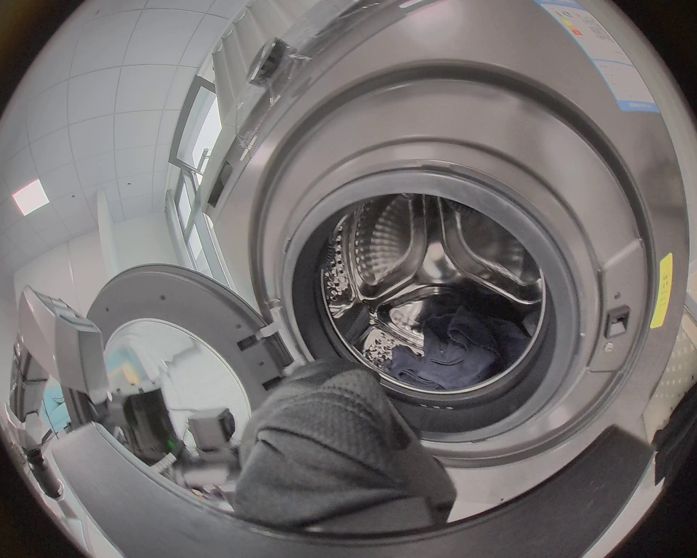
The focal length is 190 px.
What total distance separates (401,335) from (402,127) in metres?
0.512

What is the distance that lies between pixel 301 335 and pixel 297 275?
0.306ft

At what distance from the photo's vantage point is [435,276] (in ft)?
1.328

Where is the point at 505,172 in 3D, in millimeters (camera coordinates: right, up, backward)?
(94, 64, -83)

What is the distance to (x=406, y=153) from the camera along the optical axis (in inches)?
4.44

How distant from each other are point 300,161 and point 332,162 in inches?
1.52

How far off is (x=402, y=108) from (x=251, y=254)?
0.252 metres

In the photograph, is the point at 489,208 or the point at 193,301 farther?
the point at 193,301

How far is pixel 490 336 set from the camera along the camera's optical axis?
28.0 centimetres

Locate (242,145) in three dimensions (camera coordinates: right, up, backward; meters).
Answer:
(-0.129, 0.162, -0.180)

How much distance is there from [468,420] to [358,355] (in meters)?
0.207

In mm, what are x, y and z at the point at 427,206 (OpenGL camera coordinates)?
(166, 153, -365)

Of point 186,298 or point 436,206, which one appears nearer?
point 186,298

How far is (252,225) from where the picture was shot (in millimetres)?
231

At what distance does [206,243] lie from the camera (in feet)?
7.353

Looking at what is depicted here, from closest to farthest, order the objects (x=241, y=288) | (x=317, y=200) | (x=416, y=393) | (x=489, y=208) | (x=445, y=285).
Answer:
(x=489, y=208), (x=317, y=200), (x=416, y=393), (x=241, y=288), (x=445, y=285)

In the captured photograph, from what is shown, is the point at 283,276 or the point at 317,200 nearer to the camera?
the point at 317,200

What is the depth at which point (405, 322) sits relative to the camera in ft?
1.709

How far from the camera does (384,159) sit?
0.400 feet

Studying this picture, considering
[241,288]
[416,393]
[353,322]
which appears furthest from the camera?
[353,322]

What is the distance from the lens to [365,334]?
51.2 centimetres

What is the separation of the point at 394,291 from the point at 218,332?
1.307 feet

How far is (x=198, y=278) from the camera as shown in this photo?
0.238 meters
